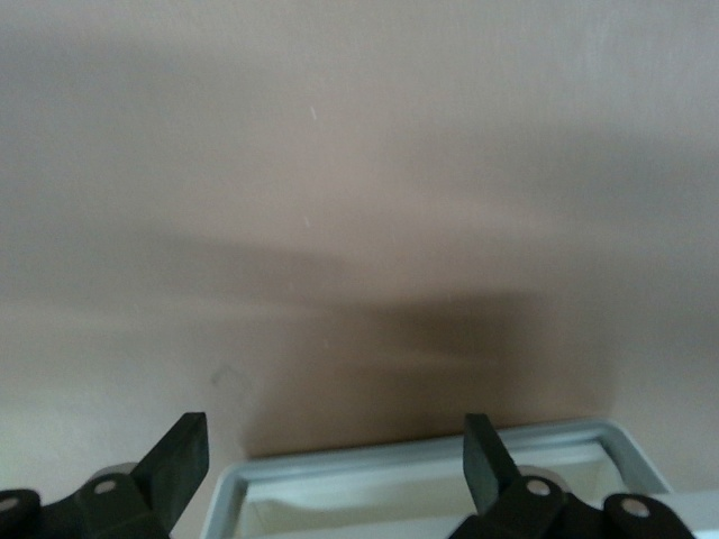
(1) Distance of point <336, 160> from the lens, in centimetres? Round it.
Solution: 22 cm.
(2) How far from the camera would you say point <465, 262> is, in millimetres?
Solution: 249 mm.
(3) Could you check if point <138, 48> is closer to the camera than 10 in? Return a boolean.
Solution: True
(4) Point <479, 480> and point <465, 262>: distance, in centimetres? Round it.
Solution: 14 cm.
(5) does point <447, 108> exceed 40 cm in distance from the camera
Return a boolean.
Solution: False
